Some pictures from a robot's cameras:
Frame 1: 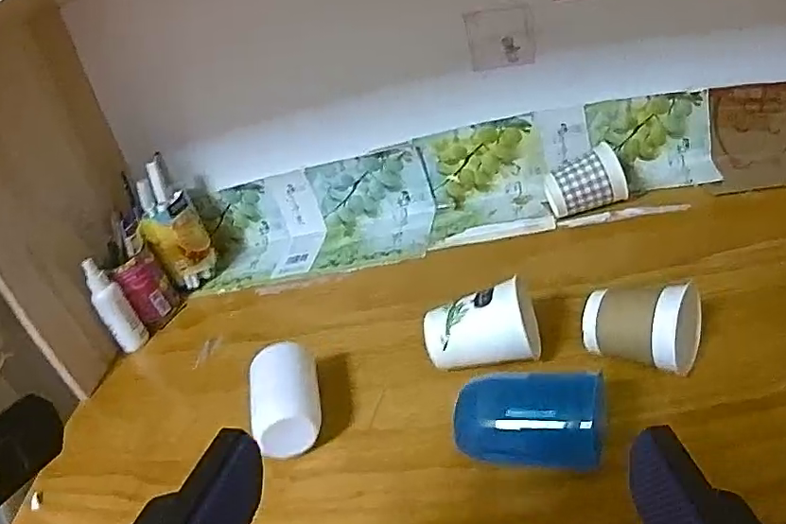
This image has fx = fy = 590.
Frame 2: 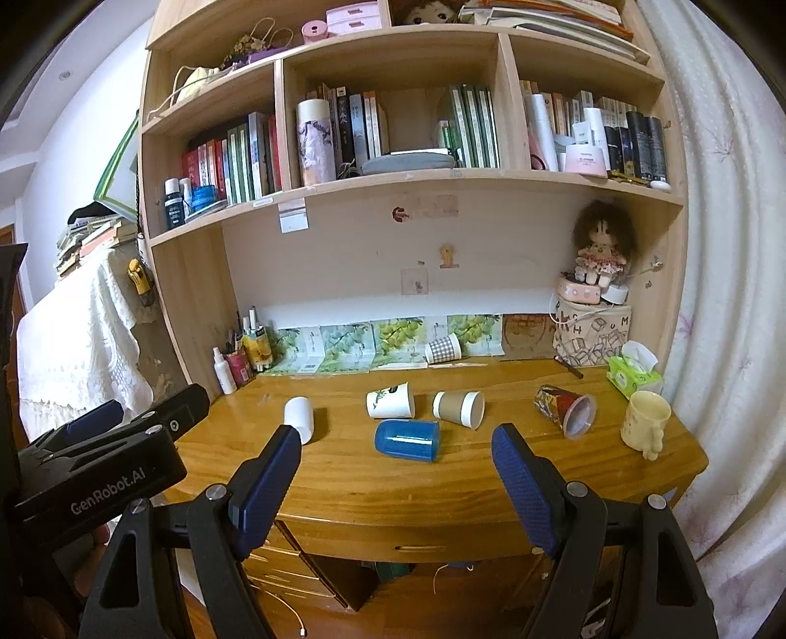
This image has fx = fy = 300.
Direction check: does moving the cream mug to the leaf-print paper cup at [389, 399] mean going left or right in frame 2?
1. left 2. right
1.
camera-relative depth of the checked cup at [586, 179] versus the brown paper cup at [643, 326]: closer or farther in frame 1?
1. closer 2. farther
2.
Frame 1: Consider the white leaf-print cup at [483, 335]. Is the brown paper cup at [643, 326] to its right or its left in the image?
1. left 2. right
2.
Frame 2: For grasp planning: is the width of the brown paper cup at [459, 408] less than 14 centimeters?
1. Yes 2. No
1.
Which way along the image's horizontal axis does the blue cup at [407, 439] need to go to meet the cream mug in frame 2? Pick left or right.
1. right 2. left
1.
